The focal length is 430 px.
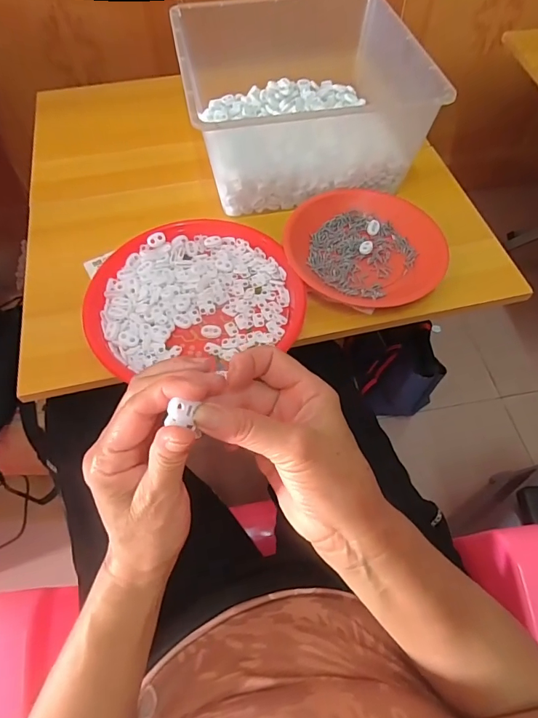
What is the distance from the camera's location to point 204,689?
31.2 cm

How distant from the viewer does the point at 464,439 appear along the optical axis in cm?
97.7

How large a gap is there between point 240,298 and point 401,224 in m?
0.235

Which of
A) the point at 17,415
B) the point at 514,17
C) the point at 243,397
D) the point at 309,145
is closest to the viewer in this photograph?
the point at 243,397

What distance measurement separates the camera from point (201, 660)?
12.92 inches

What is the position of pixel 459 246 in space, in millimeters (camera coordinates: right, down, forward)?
(242, -142, 545)

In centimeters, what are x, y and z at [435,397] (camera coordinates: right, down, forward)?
(39.4, 9.1, 101.9)

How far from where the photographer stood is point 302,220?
0.539 meters

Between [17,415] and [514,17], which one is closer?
[17,415]

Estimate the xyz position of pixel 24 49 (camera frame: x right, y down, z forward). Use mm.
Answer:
(-636, -805, 1143)

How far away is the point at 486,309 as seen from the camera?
1.052 m

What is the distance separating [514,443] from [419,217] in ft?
2.038

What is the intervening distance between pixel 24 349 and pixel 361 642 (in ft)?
1.428

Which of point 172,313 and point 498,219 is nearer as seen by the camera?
point 172,313

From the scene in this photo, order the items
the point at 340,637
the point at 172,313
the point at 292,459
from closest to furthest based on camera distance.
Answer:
1. the point at 292,459
2. the point at 340,637
3. the point at 172,313

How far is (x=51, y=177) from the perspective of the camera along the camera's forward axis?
615mm

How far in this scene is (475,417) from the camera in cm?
97.7

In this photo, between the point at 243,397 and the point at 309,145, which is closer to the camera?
the point at 243,397

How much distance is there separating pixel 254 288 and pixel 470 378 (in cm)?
70.2

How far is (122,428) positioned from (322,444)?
11.2 cm

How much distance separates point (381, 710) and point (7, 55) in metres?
1.532

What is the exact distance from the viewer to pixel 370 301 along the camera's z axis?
1.633 feet

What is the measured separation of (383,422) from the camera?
100.6 centimetres
